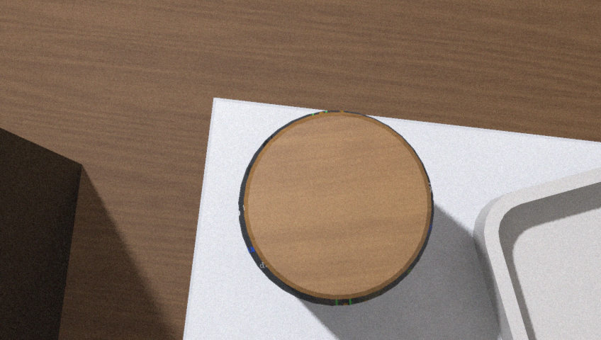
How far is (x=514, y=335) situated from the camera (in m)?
0.52

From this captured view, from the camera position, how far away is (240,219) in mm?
447

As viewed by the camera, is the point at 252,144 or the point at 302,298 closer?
the point at 302,298

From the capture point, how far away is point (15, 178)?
1.05 m

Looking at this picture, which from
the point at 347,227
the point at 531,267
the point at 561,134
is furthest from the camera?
the point at 561,134

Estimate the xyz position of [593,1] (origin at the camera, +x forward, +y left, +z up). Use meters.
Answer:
(1.371, -0.407, 0.234)

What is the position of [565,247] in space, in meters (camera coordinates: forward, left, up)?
(0.554, -0.149, -0.044)

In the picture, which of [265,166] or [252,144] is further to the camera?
[252,144]

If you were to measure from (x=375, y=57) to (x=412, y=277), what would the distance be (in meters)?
0.84

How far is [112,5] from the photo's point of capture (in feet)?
4.50

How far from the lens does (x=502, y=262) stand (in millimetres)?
523

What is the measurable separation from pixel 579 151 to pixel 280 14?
85.3 cm

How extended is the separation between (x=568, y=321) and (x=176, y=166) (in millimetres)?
865

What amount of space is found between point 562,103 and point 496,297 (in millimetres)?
876

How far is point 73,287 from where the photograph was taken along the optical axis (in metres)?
1.33

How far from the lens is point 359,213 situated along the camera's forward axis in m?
0.43

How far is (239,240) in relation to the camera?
0.56 meters
